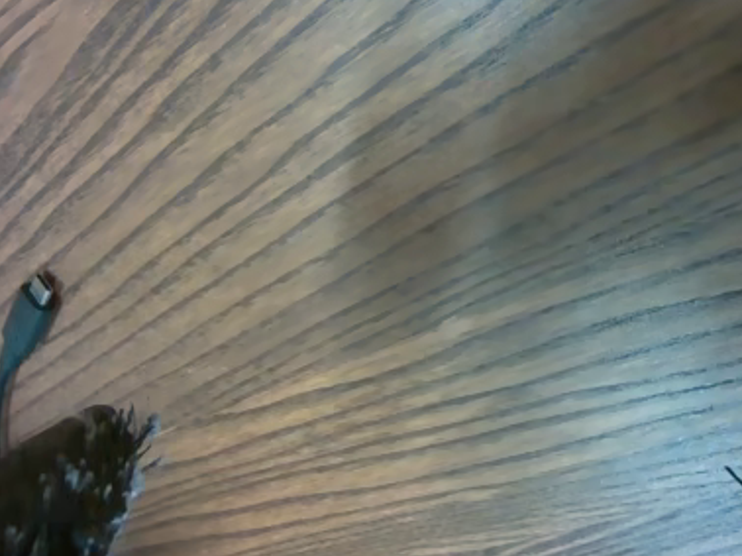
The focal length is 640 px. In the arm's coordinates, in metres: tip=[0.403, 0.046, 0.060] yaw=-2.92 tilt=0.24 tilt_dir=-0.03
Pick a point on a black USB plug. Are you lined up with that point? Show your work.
Black USB plug: pixel (34, 311)
Going straight down, the gripper lands at: (518, 259)
Error right in the picture ≈ -0.156 m
Error up in the picture ≈ -0.039 m
Picture right, in the arm's axes = (cos(yaw), sin(yaw)) = (cos(-2.92), sin(-2.92)) = (-0.976, -0.220)
Picture up, in the arm's axes = (-sin(yaw), cos(yaw)) = (0.220, -0.976)
Move = error right × picture right + error up × picture up = -0.156 × (-0.976, -0.220) + (-0.039) × (0.220, -0.976) = (0.144, 0.072) m
Target = tip + move = (0.403, 0.046) + (0.144, 0.072) = (0.547, 0.118) m
Distance to move = √(0.144² + 0.072²) = 0.161 m
Lined up (within 0.02 m)? 0.161 ≥ 0.02, so no
